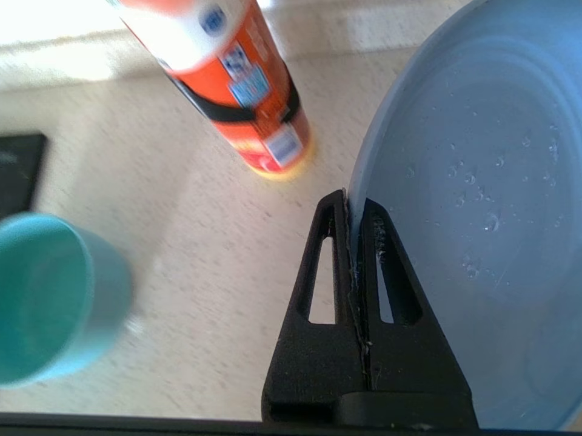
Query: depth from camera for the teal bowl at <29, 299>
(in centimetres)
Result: 32.0
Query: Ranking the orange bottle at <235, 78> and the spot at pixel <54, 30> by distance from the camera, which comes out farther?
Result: spot at pixel <54, 30>
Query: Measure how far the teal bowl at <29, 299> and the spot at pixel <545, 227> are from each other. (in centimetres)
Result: 36.8
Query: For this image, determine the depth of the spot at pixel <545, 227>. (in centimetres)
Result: 19.9
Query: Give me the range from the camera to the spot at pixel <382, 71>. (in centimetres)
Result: 31.7
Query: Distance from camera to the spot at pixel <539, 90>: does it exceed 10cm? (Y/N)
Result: Y.
